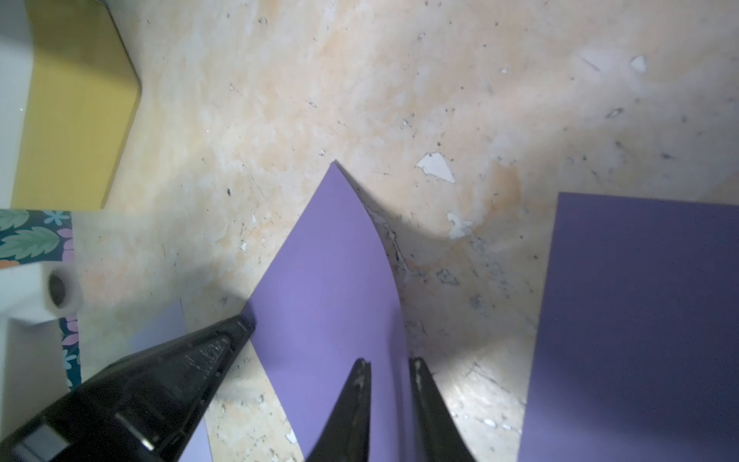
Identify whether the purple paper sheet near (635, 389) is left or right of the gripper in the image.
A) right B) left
A)
